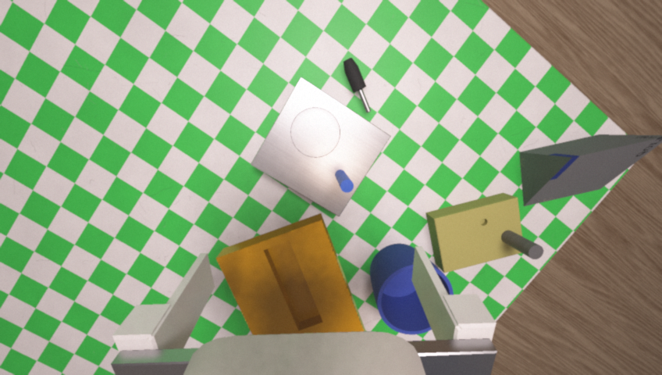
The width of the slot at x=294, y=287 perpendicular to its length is 2 cm.
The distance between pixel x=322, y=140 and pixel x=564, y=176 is 18 cm.
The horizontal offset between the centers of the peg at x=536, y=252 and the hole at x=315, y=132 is 17 cm.
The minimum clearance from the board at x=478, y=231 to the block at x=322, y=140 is 7 cm.
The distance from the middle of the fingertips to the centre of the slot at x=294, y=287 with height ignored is 5 cm.
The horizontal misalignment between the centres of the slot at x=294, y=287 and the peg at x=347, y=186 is 10 cm.
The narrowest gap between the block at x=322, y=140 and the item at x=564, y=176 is 11 cm.
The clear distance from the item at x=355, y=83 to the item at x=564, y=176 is 13 cm.
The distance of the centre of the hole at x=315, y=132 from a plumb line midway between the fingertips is 7 cm.
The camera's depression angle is 78 deg.
